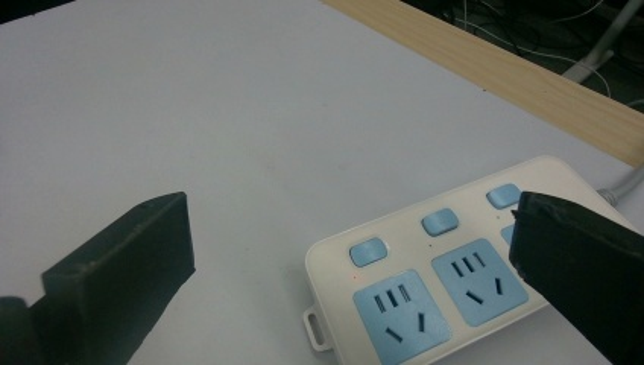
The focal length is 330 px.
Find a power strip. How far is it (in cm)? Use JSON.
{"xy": [419, 288], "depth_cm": 15.3}
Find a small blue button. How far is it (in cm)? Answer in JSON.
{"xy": [368, 251], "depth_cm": 16.4}
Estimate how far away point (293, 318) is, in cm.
17.5
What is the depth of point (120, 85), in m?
0.290
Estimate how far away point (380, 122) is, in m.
0.256
